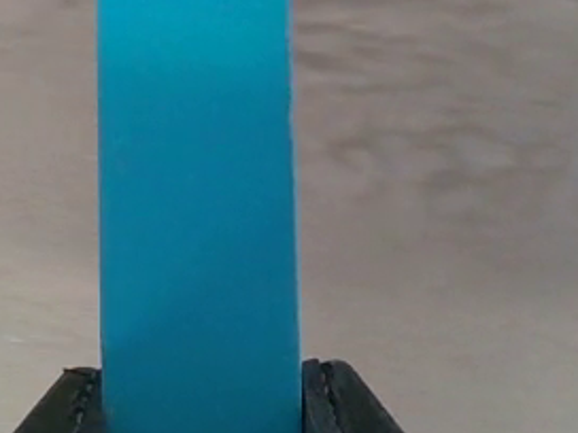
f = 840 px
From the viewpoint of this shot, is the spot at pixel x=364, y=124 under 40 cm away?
Yes
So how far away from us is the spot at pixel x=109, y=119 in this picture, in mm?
83 mm
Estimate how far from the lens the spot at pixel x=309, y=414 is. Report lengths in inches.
3.2 in
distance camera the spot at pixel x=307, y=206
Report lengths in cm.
17.3 cm
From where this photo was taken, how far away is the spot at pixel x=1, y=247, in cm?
16.6 cm
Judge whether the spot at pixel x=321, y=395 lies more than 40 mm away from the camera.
Yes
